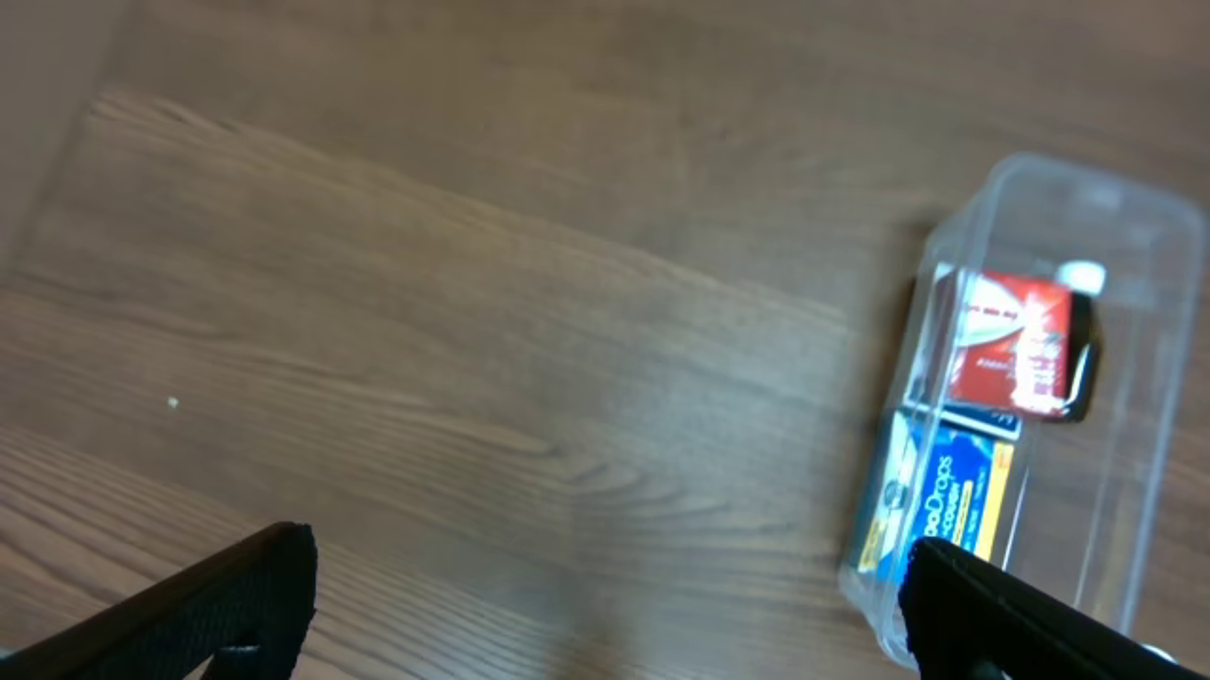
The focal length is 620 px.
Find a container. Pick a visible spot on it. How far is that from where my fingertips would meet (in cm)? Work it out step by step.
Where the fingertips would meet: pixel (602, 559), depth ≈ 9.5 cm
Container: pixel (1055, 214), depth ≈ 42.1 cm
Ahead = object depth − fingertip depth = 42.1 − 9.5 = 32.6 cm
Right of the fingertips ≈ 31.1 cm
Down from the fingertips ≈ -12.2 cm
Straight-line distance = √(ahead² + right² + down²) = √(32.6² + 31.1² + (-12.2)²) = 46.7 cm
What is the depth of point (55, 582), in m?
0.45
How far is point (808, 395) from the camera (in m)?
0.46
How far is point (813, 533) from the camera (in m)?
0.45
